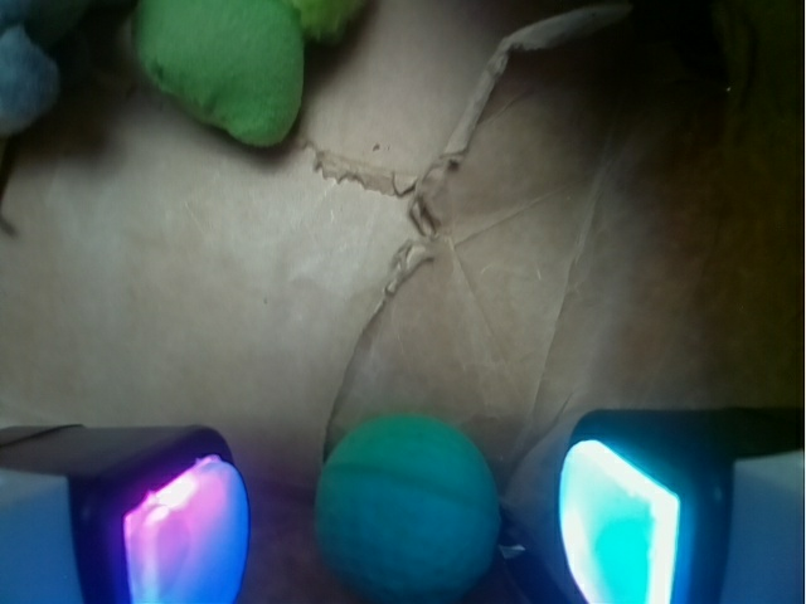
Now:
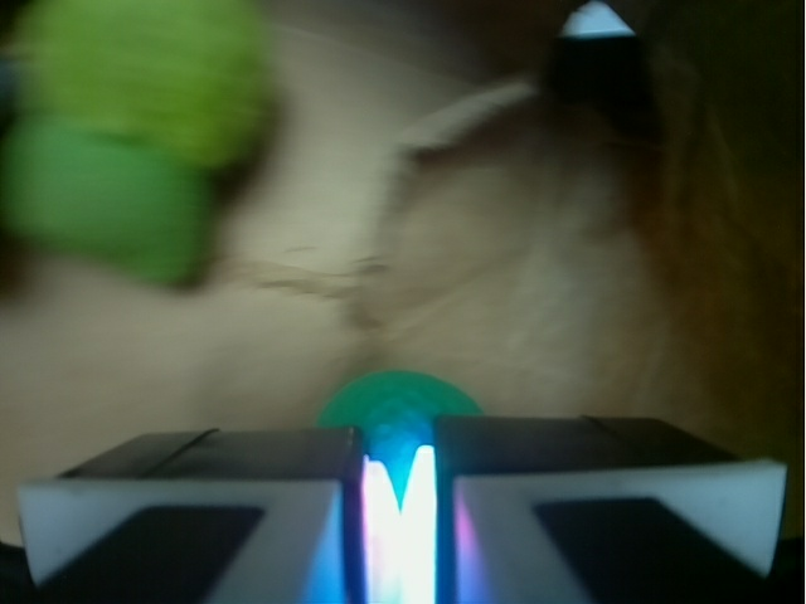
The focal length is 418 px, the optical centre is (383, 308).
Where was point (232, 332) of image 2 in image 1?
[303, 215]
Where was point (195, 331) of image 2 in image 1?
[270, 209]
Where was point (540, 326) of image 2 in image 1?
[592, 252]
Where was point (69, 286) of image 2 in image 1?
[157, 152]
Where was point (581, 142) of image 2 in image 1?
[654, 79]
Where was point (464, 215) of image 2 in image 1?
[534, 133]
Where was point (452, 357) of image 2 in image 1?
[504, 269]
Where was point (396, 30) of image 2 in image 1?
out of view
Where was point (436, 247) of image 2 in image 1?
[504, 160]
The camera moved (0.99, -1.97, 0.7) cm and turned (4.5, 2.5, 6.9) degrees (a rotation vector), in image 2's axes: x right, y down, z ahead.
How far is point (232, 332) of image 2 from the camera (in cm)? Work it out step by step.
Match in image 1: (303, 215)
Lens distortion: small
Corrected for the turn = (303, 215) rotated by (-4.5, -2.5, -6.9) degrees = (277, 259)
Shift in y = 259 − 332 = -73 px
Pixels from centre = 259 − 308 = -49 px
Depth = (focal length × move down − pixels from centre × move ahead) ÷ shift = (418 × (-1.97) − (-49) × 0.7) ÷ (-73) = (-823.46 − (-34.3)) ÷ (-73) = -789.16 ÷ (-73) = 10.8 cm
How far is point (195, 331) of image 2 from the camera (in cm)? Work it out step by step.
Match in image 1: (270, 209)
Lens distortion: small
Corrected for the turn = (270, 209) rotated by (-4.5, -2.5, -6.9) degrees = (243, 257)
Shift in y = 257 − 331 = -74 px
Pixels from centre = 257 − 308 = -51 px
Depth = (focal length × move down − pixels from centre × move ahead) ÷ shift = (418 × (-1.97) − (-51) × 0.7) ÷ (-74) = (-823.46 − (-35.7)) ÷ (-74) = -787.76 ÷ (-74) = 10.6 cm
